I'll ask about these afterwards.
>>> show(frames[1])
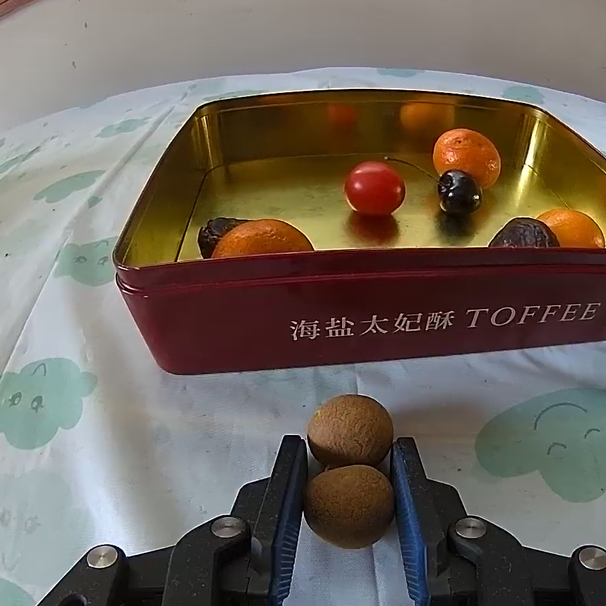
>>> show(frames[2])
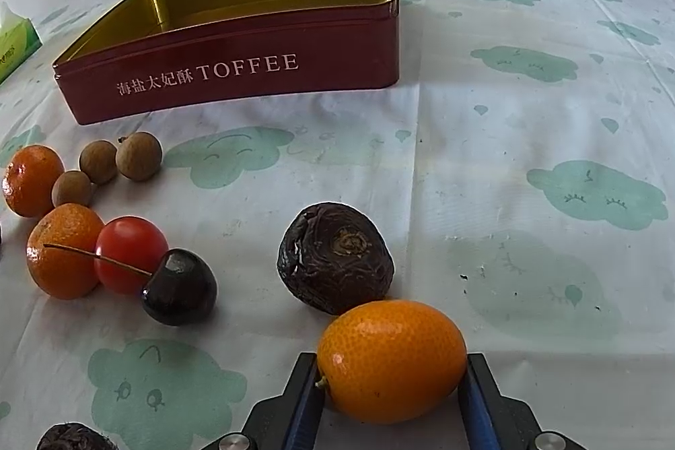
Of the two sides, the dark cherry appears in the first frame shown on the right.
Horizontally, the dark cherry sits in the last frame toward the left.
